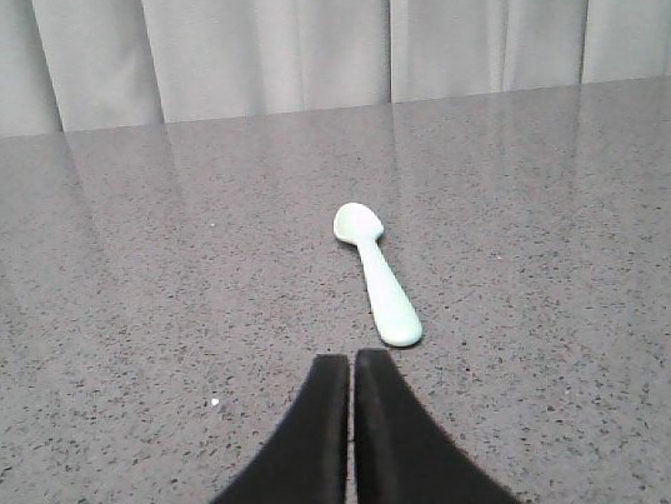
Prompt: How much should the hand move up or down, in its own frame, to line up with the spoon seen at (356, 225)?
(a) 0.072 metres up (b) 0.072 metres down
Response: b

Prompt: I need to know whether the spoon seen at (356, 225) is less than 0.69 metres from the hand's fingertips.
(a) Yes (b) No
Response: a

